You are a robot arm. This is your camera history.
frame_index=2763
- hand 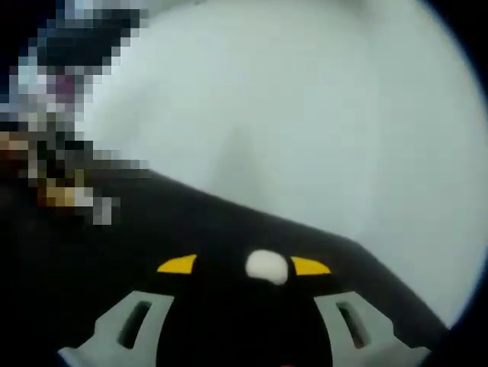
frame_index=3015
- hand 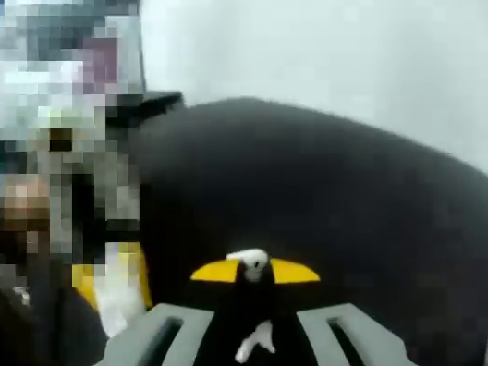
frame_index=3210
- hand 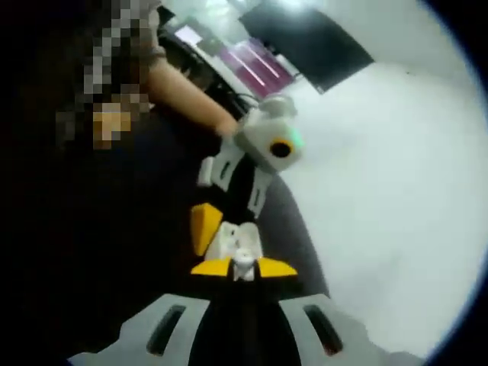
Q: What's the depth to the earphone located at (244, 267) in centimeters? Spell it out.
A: Twelve centimetres
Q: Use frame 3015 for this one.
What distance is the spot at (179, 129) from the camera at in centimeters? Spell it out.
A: Forty-three centimetres
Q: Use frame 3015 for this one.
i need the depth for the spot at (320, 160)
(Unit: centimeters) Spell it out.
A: Twenty-six centimetres
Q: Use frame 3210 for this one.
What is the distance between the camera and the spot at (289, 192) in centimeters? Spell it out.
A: Eighty centimetres
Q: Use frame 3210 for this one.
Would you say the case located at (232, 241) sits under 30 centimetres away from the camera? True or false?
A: True
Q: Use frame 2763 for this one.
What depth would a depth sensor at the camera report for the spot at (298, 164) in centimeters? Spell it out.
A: Fifty-five centimetres
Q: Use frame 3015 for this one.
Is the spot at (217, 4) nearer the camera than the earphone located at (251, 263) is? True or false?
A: False
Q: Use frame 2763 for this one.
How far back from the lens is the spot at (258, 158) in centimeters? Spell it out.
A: Fifty-eight centimetres
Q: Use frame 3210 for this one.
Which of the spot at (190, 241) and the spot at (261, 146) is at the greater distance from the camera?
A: The spot at (261, 146)
